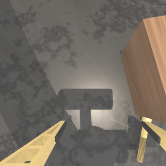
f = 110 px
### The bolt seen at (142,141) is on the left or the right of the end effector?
right

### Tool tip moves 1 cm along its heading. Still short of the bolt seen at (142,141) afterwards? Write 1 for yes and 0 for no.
1

